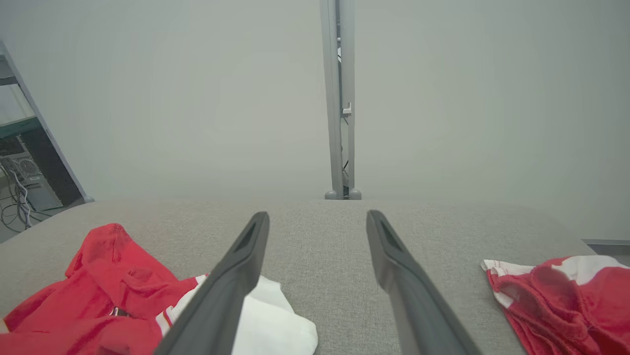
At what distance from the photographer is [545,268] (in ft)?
0.772

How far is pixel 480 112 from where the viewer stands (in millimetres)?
607

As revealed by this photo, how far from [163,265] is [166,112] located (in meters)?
0.597

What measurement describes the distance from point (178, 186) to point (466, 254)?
88.3 centimetres

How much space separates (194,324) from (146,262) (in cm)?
35.2

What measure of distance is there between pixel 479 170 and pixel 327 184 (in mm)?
439

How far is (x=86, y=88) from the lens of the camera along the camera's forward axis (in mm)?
732

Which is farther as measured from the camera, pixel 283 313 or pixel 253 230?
pixel 283 313

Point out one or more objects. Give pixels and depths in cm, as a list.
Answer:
- garment (265, 325): 21.5 cm

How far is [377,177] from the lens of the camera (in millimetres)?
749

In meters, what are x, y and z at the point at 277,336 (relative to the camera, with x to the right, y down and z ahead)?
(-0.032, 0.120, 0.210)

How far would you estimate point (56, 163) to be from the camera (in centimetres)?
143.3

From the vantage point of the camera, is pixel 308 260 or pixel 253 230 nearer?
pixel 253 230

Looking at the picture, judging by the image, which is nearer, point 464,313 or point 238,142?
point 464,313

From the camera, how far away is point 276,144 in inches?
29.15

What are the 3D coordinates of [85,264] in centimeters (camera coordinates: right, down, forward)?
(-28.4, 8.2, 29.3)

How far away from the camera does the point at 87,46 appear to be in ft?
2.186

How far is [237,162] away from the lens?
787mm
